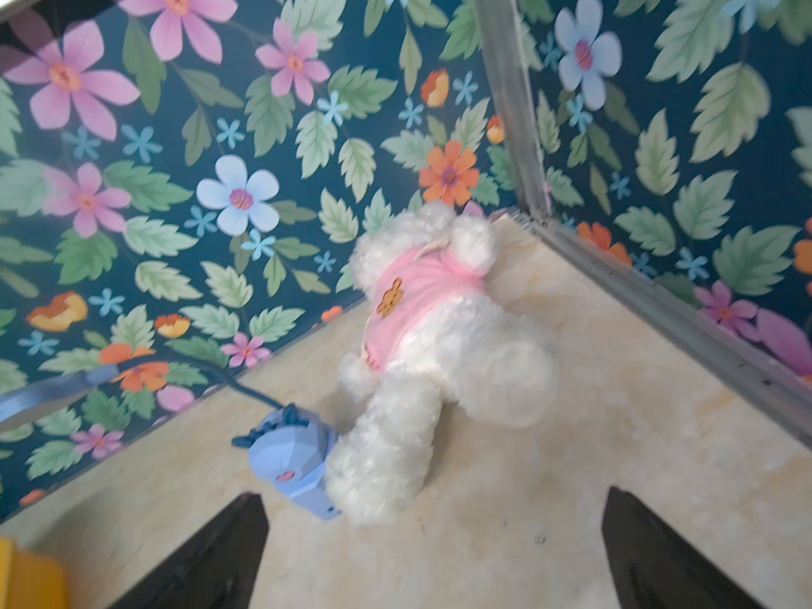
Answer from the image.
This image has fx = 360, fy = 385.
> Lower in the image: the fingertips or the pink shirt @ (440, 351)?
the fingertips
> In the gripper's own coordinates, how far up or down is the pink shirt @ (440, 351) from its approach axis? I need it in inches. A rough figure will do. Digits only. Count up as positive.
-2
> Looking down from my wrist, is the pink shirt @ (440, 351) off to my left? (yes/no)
no
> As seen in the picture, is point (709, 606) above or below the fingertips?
below
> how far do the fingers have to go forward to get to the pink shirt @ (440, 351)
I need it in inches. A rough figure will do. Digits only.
6
